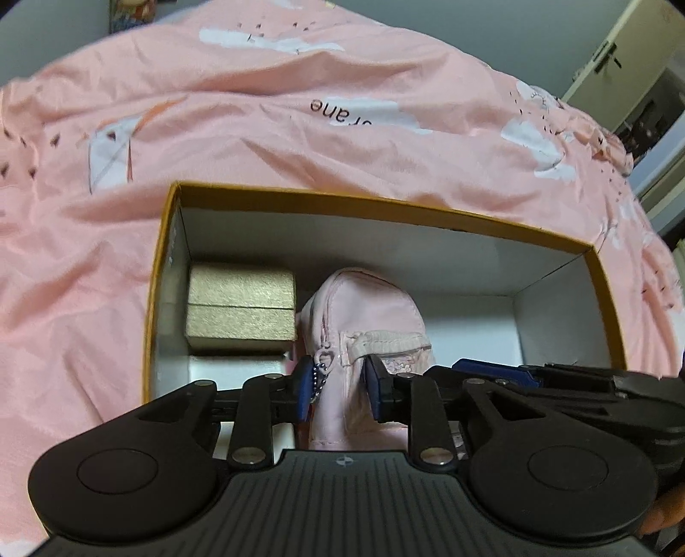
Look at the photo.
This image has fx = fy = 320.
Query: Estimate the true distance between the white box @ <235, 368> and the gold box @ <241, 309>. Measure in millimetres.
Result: roughly 40 mm
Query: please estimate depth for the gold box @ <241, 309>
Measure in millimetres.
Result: roughly 161 mm
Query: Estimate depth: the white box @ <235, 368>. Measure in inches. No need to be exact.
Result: roughly 7 in
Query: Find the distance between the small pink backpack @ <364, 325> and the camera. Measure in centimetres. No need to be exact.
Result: roughly 16 cm
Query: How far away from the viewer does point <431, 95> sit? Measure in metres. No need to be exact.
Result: roughly 0.38 m
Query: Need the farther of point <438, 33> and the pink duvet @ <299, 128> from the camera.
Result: point <438, 33>
